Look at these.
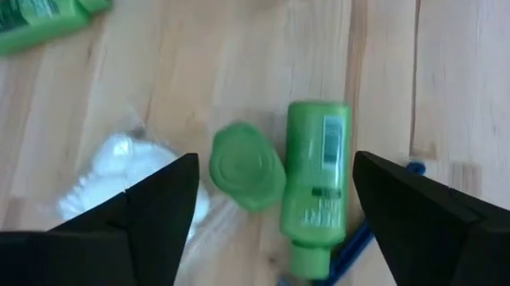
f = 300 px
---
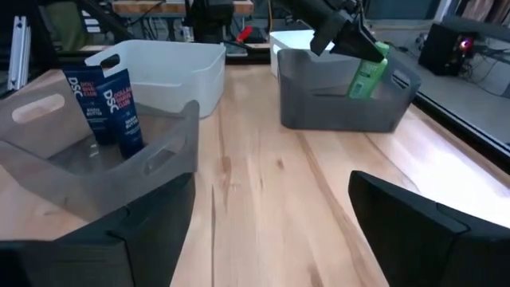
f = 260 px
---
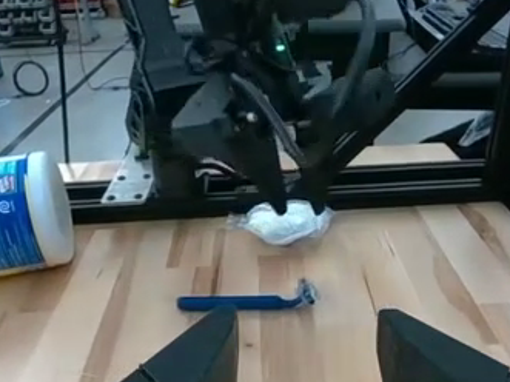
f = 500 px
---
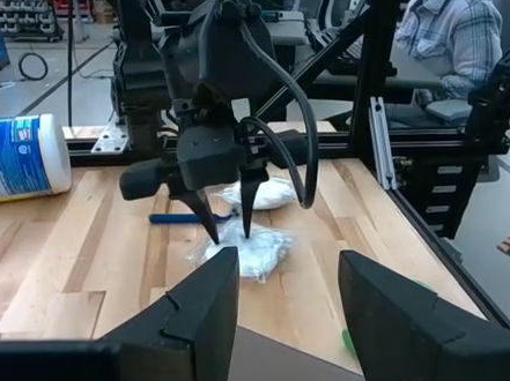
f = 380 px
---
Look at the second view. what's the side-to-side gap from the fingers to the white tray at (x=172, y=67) left by 166 mm
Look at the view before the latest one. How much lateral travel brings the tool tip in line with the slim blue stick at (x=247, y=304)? left by 24 mm
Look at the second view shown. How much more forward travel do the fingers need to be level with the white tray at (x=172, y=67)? roughly 415 mm
